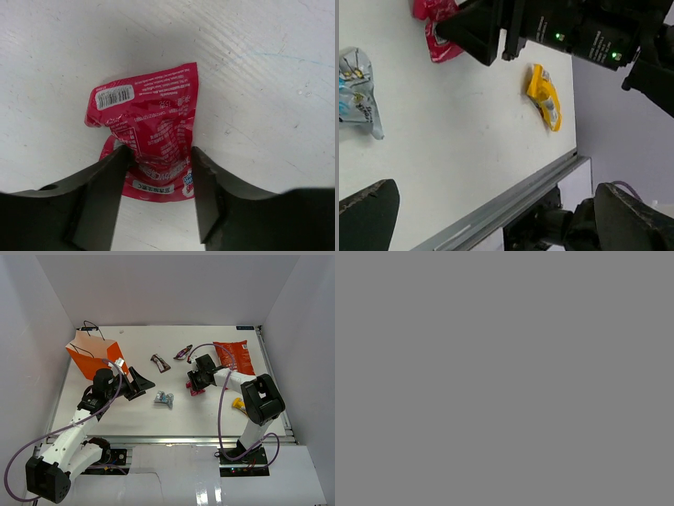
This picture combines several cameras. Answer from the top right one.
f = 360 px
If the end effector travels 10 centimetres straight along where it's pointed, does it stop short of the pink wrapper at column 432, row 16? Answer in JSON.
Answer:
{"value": true}
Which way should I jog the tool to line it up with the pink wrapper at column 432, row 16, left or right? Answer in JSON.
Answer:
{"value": "left"}
